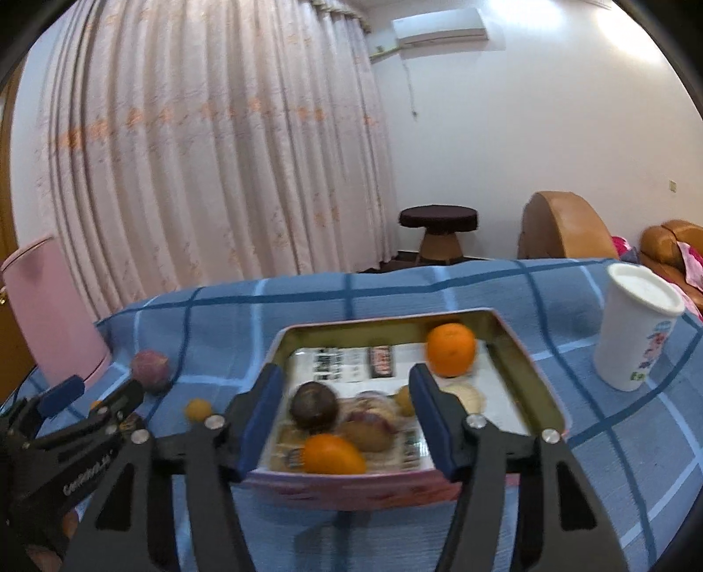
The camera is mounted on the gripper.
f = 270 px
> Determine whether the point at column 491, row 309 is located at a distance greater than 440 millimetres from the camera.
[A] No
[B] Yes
[A]
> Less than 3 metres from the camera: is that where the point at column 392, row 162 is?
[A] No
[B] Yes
[B]
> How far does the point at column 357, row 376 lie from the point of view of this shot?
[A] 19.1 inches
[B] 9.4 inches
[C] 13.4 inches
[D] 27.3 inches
[B]
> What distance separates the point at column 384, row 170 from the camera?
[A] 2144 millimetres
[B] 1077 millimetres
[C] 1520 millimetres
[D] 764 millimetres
[A]
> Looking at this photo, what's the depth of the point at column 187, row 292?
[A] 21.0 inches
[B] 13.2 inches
[B]
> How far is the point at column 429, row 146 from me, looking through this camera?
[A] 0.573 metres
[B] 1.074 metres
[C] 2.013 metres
[C]
